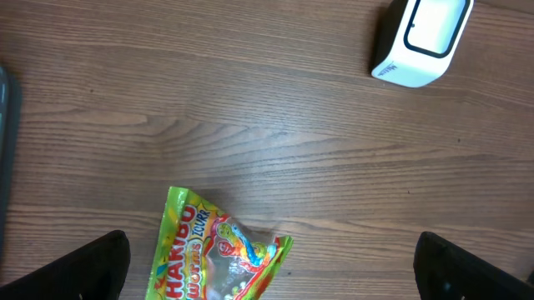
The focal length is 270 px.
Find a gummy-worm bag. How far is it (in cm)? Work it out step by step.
Location: (218, 261)
Edges: (157, 242), (278, 267)
Span in the image = sqrt((278 - 157)^2 + (267 - 242)^2) = 124 px
Physical span ≈ 15.6 cm
Depth = focal length * physical span / span in the image = 270 * 15.6 / 124 = 34.0 cm
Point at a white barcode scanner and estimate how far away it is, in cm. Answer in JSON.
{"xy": [423, 23], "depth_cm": 34.3}
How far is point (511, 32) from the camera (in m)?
0.463
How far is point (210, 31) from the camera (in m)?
0.368
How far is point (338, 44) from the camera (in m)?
0.402
